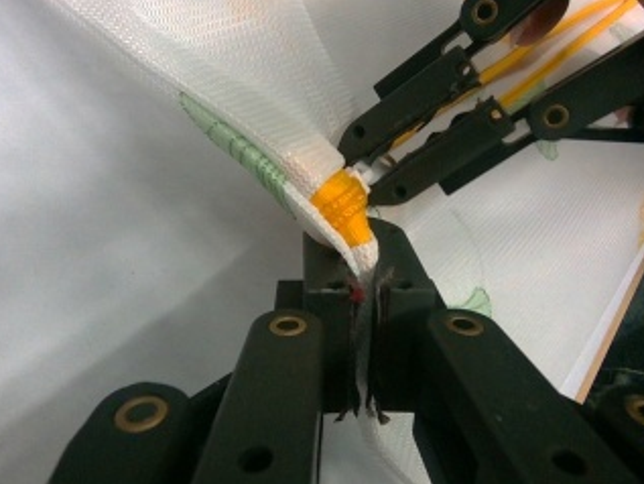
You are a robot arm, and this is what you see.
- Is a white sheet visible? Reply YES or NO.
- YES
- If you measured straight from the spot at (122, 291) to the spot at (228, 210) with a ruler, what would you get? Round it. Reply in plain English.
- The segment joining the spot at (122, 291) and the spot at (228, 210) has a length of 4 cm.
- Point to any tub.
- I don't see the tub anywhere in the frame.
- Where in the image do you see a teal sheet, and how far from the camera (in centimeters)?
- I can't find the teal sheet in this picture.
